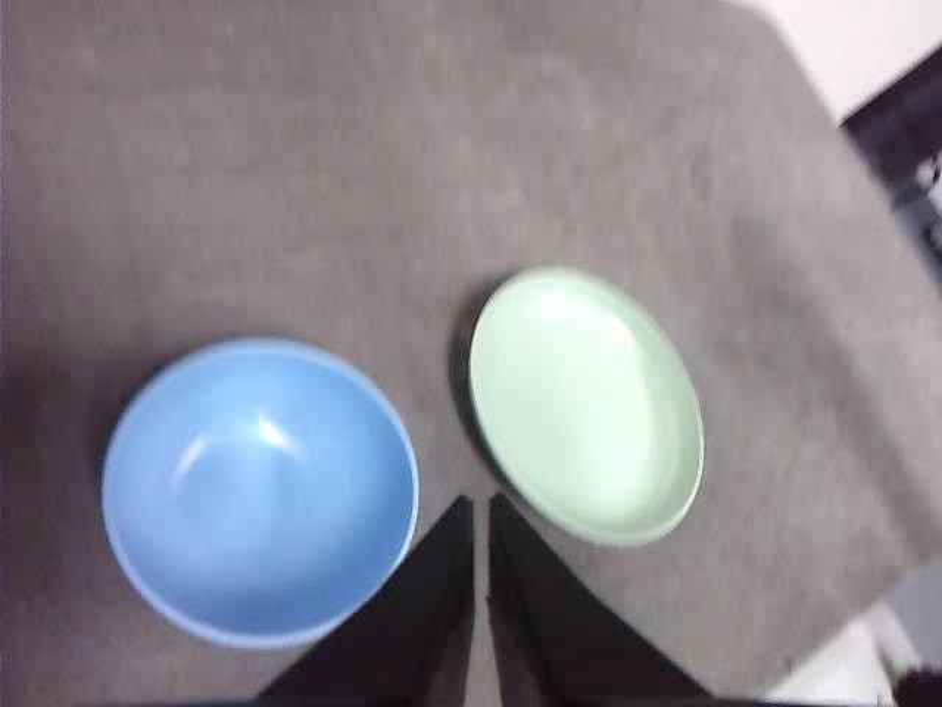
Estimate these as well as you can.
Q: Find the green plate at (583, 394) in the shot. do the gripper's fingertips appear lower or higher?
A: lower
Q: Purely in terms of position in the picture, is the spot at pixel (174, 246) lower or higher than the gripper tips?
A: higher
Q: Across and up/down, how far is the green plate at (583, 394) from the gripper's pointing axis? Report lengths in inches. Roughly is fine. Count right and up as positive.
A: (+3, -5)
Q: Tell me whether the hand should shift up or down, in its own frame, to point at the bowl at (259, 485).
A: down
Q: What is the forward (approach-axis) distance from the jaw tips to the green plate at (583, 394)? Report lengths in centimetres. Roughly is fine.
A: 34
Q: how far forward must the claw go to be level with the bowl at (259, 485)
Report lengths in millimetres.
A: 197
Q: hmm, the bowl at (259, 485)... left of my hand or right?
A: left
